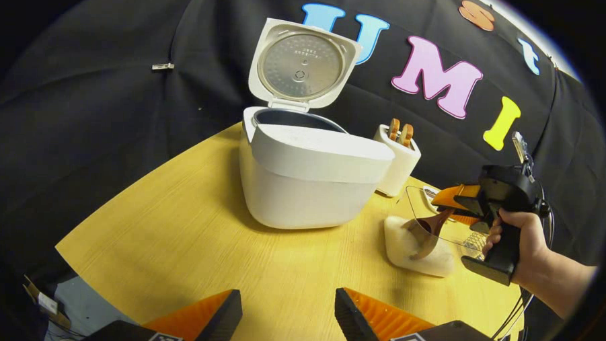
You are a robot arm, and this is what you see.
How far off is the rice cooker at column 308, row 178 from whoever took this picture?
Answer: Around 28 centimetres.
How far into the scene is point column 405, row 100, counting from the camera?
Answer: Around 71 centimetres.
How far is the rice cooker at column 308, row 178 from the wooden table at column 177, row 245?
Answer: Around 23 centimetres.
